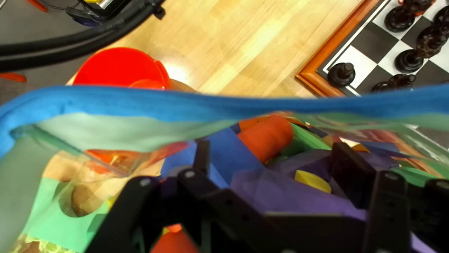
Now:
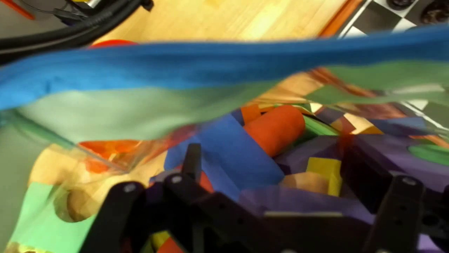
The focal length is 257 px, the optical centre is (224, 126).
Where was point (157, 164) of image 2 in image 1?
[156, 167]
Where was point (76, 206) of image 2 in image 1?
[79, 201]
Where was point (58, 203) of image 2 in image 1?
[64, 199]
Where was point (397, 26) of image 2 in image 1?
[393, 49]
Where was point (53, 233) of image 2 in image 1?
[58, 226]
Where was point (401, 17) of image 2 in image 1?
[398, 40]
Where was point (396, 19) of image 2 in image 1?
[393, 41]
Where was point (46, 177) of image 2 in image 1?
[53, 172]
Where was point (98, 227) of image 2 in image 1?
on the gripper
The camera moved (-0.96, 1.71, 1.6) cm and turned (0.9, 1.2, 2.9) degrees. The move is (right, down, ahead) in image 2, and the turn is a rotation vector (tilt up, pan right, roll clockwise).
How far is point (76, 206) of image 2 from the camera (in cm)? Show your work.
Same point in image 1: (79, 201)
Lens distortion: small
Without the rotation = (79, 201) rotated by (-0.9, -1.2, -2.9) degrees = (75, 214)
Disparity in y = 214 − 206 = 8 px, too small to triangulate
Depth ≈ 37.8 cm
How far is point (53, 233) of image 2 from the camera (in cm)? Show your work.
Same point in image 1: (58, 226)
Lens distortion: small
Without the rotation = (58, 226) rotated by (-0.9, -1.2, -2.9) degrees = (55, 241)
Disparity in y = 241 − 233 = 8 px, too small to triangulate
Depth ≈ 32.2 cm
